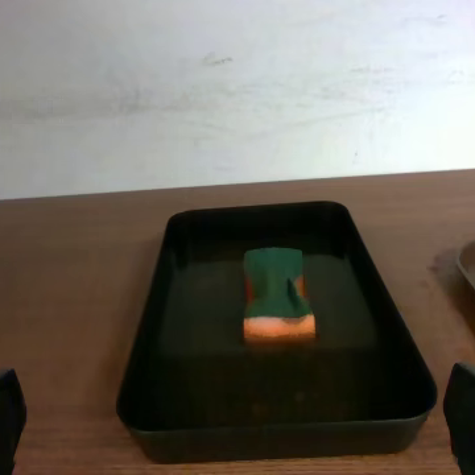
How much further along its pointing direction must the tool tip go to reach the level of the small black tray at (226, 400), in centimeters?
14.4 centimeters in the pointing direction.
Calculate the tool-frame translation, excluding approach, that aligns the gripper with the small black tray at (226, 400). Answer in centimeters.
Move the gripper 0.8 centimeters to the left and 15.7 centimeters down.
